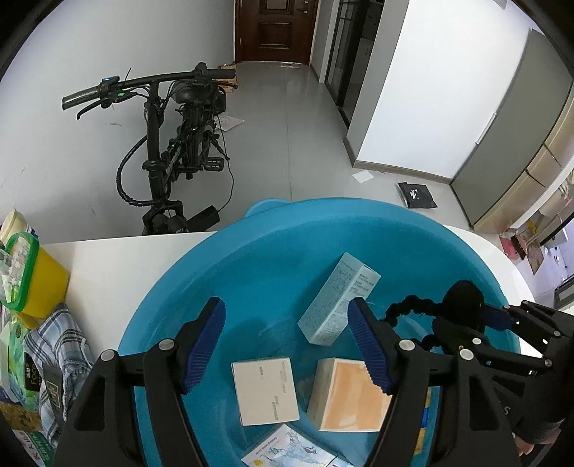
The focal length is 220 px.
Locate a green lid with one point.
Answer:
(24, 289)

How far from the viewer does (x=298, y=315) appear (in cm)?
20.4

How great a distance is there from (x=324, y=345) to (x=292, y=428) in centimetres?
8.5

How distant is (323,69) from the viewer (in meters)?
2.168

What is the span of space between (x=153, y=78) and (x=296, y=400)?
646 mm

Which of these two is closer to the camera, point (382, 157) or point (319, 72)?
point (382, 157)

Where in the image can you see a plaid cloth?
[61, 352]

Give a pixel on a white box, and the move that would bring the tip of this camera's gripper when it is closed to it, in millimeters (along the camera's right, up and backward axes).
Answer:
(266,390), offset (-14, -69, 1)

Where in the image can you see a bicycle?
(172, 151)

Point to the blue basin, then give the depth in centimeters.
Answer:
(201, 259), 13.0 centimeters

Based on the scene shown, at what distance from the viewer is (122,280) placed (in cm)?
21.0

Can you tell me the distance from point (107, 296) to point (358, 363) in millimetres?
278

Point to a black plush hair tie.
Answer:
(463,298)

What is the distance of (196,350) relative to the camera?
74 mm

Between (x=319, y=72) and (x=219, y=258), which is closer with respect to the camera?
(x=219, y=258)

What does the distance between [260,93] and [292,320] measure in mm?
2432

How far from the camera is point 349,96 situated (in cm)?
171.3

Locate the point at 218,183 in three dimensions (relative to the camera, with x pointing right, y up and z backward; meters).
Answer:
(-0.408, 0.358, -1.255)

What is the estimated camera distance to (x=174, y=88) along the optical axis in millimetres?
399

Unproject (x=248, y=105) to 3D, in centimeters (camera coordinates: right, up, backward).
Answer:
(-36.3, 131.8, -180.3)

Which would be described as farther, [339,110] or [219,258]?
[339,110]

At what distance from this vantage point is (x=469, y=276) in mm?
151

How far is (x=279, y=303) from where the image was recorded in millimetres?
192
